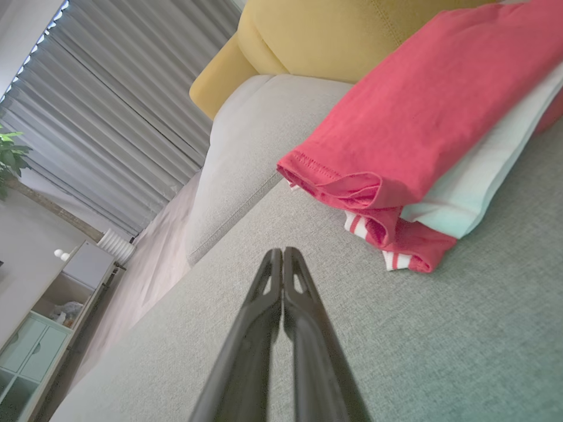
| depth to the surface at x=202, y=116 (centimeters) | 352 |
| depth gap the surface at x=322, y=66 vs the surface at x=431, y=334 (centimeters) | 75 |
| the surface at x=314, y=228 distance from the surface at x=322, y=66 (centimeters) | 78 |
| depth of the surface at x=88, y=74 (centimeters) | 317 |
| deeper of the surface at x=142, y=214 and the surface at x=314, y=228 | surface at x=142, y=214 |
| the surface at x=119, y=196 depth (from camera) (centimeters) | 373 |
